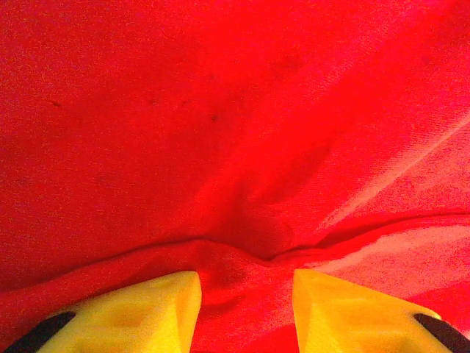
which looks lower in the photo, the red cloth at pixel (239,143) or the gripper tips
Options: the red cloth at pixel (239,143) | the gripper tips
the gripper tips
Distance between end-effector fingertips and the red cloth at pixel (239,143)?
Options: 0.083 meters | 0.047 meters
0.047 meters
